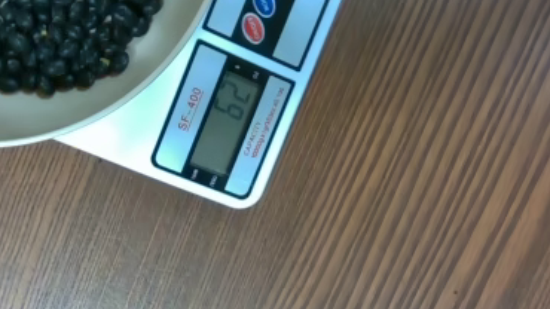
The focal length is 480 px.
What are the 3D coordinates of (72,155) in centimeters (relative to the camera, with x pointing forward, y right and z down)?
(25.6, -11.2, 0.0)

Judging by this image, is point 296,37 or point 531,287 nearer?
point 296,37

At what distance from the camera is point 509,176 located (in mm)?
299

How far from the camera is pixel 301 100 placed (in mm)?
275

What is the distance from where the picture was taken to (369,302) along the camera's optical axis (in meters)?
0.290

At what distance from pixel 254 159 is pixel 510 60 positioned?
6.31 inches

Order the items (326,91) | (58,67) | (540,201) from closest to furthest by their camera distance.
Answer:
(58,67), (326,91), (540,201)

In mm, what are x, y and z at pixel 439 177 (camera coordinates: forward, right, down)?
(292, 94, 14)

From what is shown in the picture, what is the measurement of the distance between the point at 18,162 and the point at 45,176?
0.016m

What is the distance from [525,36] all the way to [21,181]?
0.297 metres

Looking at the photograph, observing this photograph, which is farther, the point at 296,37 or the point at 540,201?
the point at 540,201

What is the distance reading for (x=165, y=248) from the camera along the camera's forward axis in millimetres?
268

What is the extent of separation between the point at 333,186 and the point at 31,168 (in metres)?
0.170

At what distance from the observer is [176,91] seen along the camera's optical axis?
0.797ft

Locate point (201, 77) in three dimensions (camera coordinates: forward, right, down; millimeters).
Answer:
(246, -38, -39)

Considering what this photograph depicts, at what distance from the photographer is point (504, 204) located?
300mm

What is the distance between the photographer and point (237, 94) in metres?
0.252

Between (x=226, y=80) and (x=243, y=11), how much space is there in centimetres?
3.6

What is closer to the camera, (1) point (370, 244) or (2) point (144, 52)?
(2) point (144, 52)

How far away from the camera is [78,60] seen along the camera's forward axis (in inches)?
8.31

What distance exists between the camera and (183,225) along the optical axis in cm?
26.9

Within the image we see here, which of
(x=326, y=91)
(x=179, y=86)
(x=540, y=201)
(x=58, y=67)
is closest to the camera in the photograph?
(x=58, y=67)

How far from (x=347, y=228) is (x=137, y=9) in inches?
6.51
